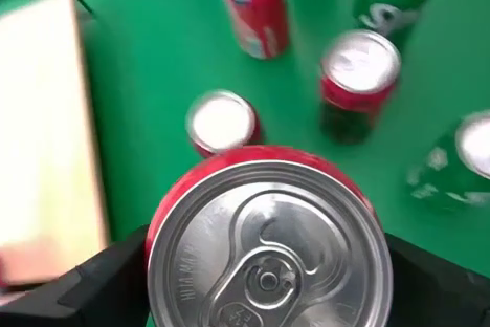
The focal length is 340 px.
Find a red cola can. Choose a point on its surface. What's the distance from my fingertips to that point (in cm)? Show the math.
Where the fingertips would meet: pixel (260, 240), depth: about 11.0 cm
Red cola can: pixel (362, 58), depth: about 27.5 cm
Ahead = object depth - fingertip depth = 27.5 - 11.0 = 16.5 cm
Right of the fingertips: about 9.9 cm
Down from the fingertips: about -11.9 cm
Total distance = sqrt(ahead^2 + right^2 + down^2) = sqrt(16.5^2 + 9.9^2 + (-11.9)^2) = 22.6 cm
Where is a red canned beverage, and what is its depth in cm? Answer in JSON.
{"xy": [258, 6], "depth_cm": 33.3}
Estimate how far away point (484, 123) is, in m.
0.242
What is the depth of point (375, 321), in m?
0.079
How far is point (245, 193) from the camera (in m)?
0.082
